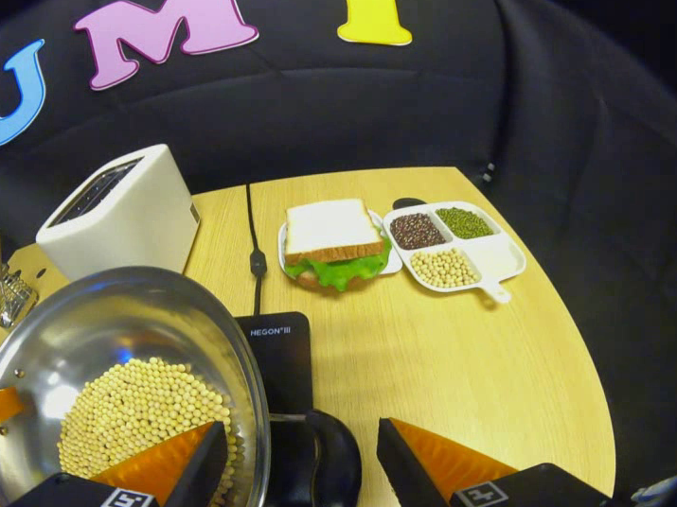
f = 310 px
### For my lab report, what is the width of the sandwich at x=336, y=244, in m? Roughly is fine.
0.11

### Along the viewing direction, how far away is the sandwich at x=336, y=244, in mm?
295

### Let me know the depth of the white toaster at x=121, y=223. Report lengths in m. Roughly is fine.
0.26

